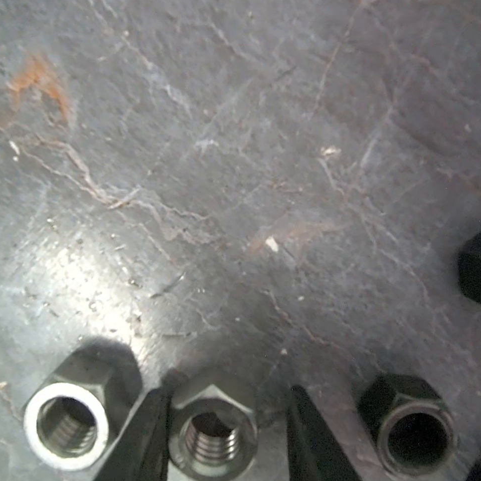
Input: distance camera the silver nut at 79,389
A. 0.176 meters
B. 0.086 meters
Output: B
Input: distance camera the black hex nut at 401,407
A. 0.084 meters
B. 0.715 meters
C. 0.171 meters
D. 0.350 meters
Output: A
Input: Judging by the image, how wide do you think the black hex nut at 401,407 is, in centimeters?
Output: 2.0 centimeters
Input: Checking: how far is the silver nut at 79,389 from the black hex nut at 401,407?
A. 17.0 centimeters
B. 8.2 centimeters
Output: B
